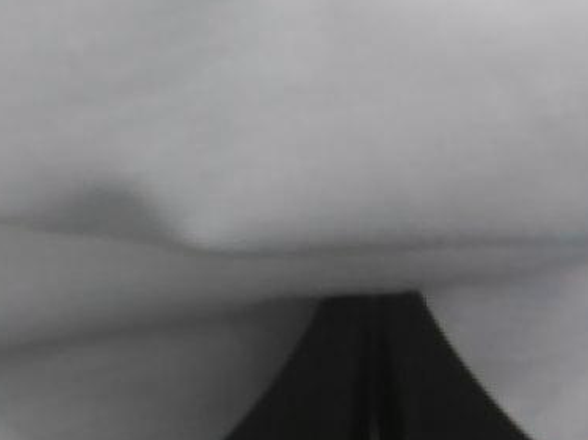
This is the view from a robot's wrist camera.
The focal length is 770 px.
Which is farther out, the point at column 472, row 384 or the point at pixel column 330, row 58?
Answer:
The point at pixel column 330, row 58
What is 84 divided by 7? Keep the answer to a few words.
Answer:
12
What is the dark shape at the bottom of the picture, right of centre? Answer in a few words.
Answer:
Probably the gripper's fingers
Say the depth of the point at column 127, row 434.
Answer:
4.7 inches
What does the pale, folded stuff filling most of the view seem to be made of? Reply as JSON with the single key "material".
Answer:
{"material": "fabric"}
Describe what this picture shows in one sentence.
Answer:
It is a blurry close-up of pale grey or white material, apparently cloth, with horizontal folds, and a dark tapered shape coming up from the bottom edge, probably the gripper.
